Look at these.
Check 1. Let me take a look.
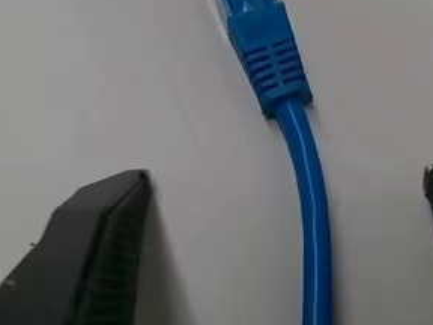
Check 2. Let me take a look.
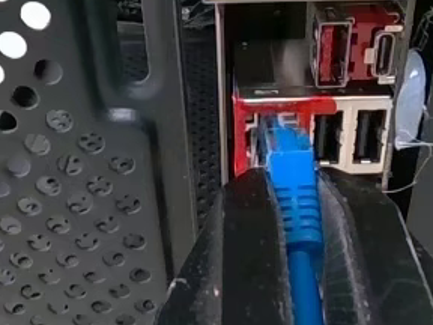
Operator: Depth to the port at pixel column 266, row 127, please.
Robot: about 12.0 cm
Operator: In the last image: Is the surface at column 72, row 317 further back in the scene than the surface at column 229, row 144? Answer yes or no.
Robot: yes
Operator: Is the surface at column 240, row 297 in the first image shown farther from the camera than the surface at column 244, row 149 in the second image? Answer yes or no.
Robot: no
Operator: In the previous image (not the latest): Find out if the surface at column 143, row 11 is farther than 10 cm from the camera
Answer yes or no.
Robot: yes
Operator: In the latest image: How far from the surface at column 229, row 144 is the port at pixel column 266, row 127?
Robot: about 1.0 cm
